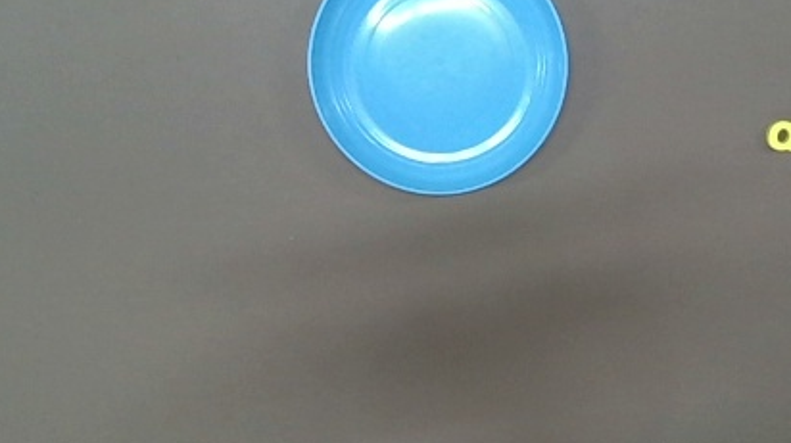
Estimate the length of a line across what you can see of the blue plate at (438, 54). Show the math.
Real size ≈ 19.6 cm
Edge pixels: (310, 64), (567, 64)
Size in the image = 567 - 310 = 257 px
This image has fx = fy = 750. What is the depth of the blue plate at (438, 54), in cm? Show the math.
Distance = focal length · real size / size in the image = 750 · 19.6 / 257 = 57.2 cm
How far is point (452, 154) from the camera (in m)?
0.60
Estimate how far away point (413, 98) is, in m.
0.59
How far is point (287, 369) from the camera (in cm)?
63.3
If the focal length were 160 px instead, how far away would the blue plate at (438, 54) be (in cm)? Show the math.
Distance = focal length · real size / size in the image = 160 · 19.6 / 257 = 12.2 cm
